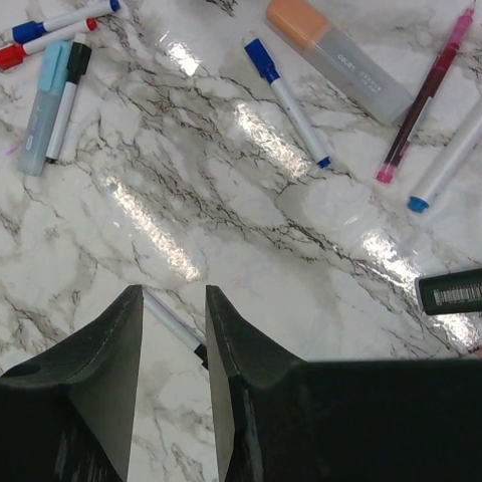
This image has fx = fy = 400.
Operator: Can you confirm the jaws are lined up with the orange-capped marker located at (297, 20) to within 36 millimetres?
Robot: Nope.
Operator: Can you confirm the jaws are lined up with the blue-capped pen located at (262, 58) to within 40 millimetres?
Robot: Nope.
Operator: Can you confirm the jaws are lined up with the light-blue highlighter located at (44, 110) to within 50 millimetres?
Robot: Nope.
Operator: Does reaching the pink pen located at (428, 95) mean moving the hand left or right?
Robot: Right.
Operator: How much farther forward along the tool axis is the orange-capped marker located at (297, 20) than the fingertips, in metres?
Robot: 0.205 metres.
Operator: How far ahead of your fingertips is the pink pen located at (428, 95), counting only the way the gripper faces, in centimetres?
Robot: 15.0 centimetres.
